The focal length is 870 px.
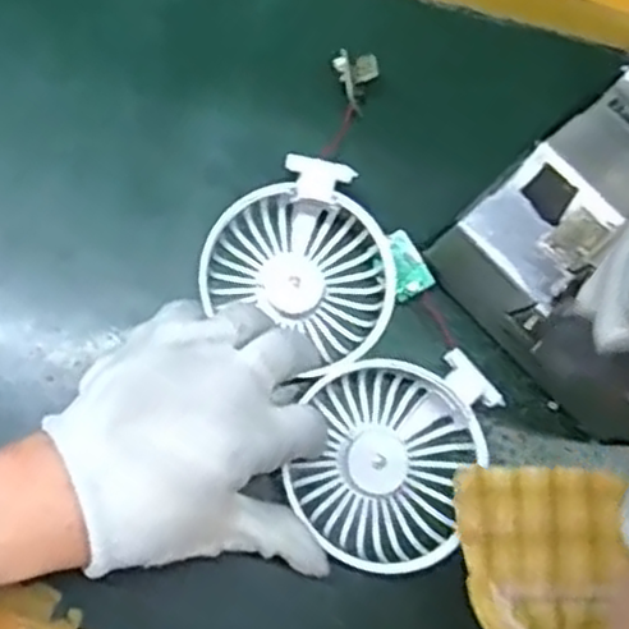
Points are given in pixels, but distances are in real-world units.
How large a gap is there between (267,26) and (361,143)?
0.083 meters

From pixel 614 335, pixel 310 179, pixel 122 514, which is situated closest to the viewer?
pixel 614 335

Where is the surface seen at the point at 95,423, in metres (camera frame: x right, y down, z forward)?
(-0.089, 0.044, 0.352)

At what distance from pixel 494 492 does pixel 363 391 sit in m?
0.080

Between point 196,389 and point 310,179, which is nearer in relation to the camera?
point 196,389

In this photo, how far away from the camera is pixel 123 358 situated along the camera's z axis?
14.50 inches

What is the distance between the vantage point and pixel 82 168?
0.431 metres

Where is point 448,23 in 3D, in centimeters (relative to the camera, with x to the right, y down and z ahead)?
(7.2, -15.7, 46.5)

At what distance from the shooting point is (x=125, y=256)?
16.66 inches

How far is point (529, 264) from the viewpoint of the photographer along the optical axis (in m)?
0.365

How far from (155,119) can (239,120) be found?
0.044m

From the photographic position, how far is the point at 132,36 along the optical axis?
44.9cm

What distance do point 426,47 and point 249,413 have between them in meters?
0.229

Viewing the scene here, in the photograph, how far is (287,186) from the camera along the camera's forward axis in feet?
1.349

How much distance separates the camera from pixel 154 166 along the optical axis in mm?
435

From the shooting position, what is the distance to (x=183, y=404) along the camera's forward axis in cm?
34.4

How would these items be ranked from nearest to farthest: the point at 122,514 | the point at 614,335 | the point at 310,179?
the point at 614,335 < the point at 122,514 < the point at 310,179

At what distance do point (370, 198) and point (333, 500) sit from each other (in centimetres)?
14.5

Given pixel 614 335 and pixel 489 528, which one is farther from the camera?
pixel 489 528

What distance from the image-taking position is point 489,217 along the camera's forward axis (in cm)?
37.0

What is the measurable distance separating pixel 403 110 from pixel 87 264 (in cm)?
18.1

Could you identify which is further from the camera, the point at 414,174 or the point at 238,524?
the point at 414,174

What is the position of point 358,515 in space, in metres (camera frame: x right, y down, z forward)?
(0.019, 0.091, 0.417)
